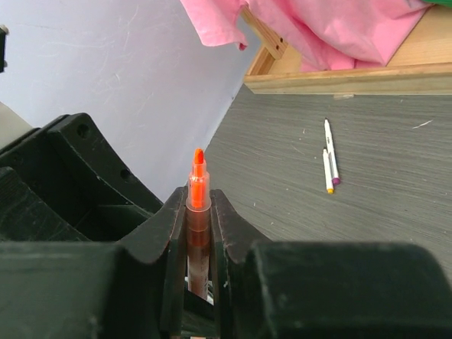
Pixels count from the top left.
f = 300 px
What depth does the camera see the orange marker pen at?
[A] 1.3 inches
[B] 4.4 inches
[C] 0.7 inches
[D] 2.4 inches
B
